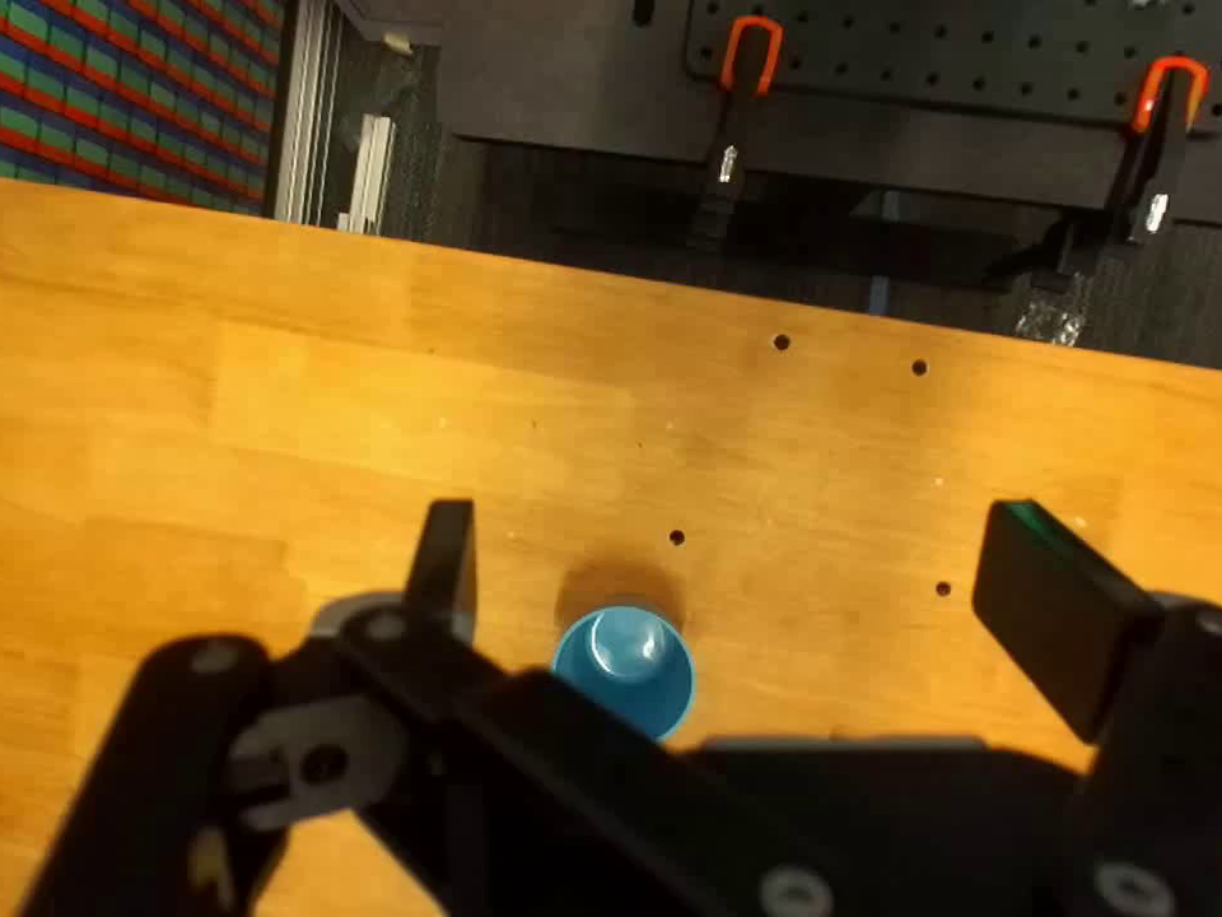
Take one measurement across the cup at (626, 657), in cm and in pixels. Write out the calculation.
True size ≈ 8.1 cm
Edges: (575, 623), (692, 701)
Size in pixels = √((692 − 575)² + (701 − 623)²) = 141 px
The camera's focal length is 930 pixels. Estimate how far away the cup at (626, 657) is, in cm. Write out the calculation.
Distance from the camera = focal length × true size ÷ size in pixels = 930 × 8.1 ÷ 141 = 53.4 cm
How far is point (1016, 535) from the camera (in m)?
0.148
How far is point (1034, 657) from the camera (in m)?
0.143
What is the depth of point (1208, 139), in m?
0.540
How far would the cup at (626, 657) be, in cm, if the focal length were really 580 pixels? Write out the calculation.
Distance from the camera = focal length × true size ÷ size in pixels = 580 × 8.1 ÷ 141 = 33.3 cm
